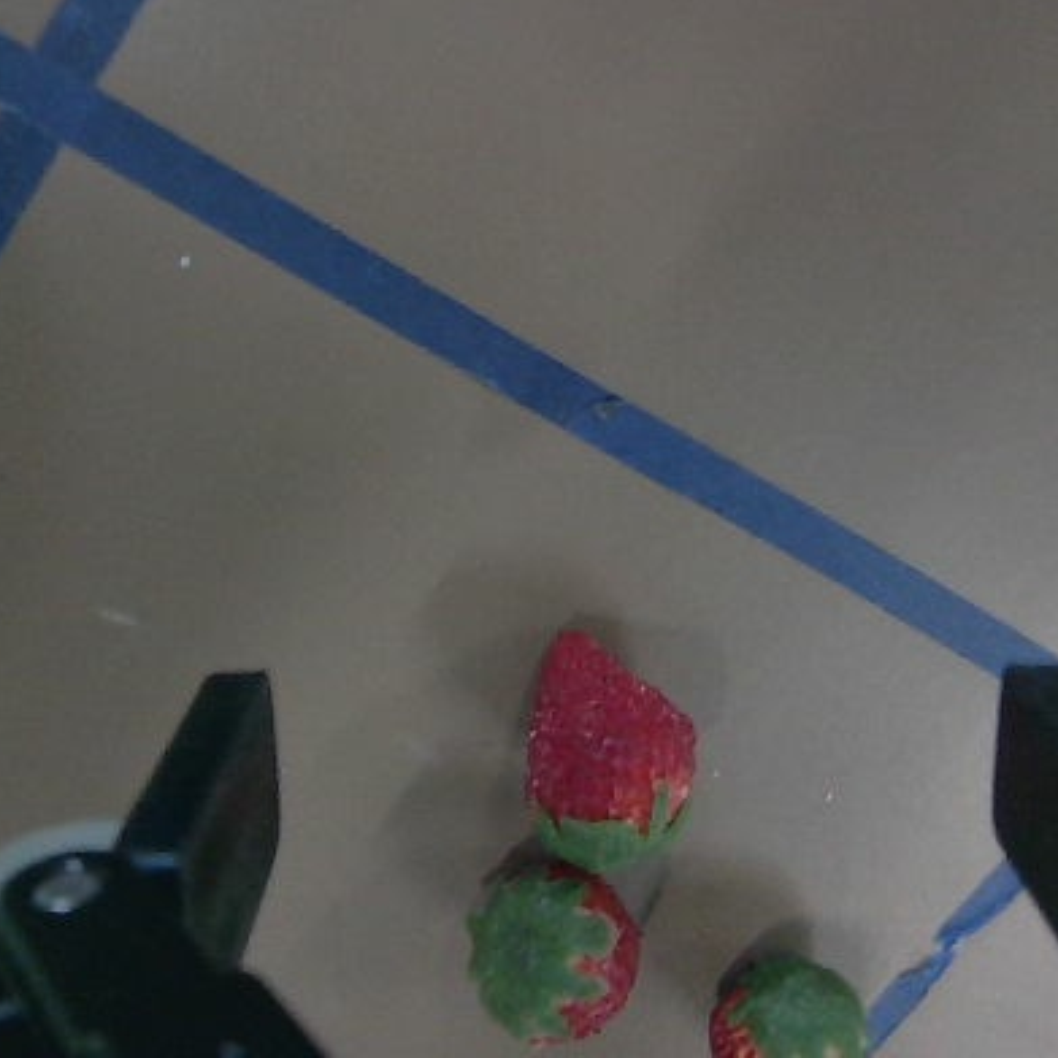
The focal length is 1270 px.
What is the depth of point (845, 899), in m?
0.26
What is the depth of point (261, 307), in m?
0.20
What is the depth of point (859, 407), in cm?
22.2
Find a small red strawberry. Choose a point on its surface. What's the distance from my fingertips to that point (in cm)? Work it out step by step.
Where the fingertips would meet: pixel (632, 712), depth ≈ 15.9 cm
Small red strawberry: pixel (786, 1005), depth ≈ 25.0 cm
Forward = object depth − fingertip depth = 25.0 − 15.9 = 9.1 cm
Right of the fingertips ≈ 3.7 cm
Down from the fingertips ≈ 8.0 cm
Straight-line distance = √(forward² + right² + down²) = √(9.1² + 3.7² + 8.0²) = 12.7 cm
